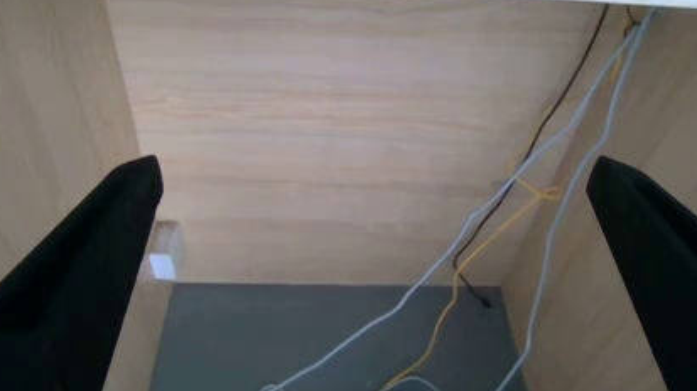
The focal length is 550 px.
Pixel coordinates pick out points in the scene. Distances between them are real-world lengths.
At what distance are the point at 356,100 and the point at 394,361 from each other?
1.781ft

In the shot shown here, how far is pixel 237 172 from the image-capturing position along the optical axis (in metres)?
0.980

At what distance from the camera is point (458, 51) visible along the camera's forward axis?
32.95 inches

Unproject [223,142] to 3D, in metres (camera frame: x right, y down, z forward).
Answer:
(-0.201, -0.084, 0.930)

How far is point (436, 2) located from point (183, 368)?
809mm

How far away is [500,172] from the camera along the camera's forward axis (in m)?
1.024

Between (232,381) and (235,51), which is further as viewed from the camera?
(232,381)

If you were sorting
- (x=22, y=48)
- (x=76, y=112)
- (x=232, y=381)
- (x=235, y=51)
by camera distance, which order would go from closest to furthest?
(x=22, y=48) → (x=76, y=112) → (x=235, y=51) → (x=232, y=381)

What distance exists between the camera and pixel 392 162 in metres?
0.989

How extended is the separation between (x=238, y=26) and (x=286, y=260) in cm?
53.3

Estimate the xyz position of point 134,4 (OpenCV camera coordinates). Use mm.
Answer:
(-281, -252, 749)

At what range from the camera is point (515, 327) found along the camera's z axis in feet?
3.856

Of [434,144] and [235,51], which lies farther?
[434,144]

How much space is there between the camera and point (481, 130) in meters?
0.950

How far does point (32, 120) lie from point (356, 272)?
30.50 inches

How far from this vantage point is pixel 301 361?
3.672ft

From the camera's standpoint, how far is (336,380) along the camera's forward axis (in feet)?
3.612

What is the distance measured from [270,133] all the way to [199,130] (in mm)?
113

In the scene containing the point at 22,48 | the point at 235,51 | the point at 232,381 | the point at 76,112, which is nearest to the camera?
the point at 22,48

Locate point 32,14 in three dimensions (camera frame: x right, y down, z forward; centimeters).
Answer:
(-30.8, -17.7, 55.4)

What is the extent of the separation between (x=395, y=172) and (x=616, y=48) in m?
0.394

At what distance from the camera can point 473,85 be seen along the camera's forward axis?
882 mm

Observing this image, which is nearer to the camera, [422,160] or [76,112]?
[76,112]
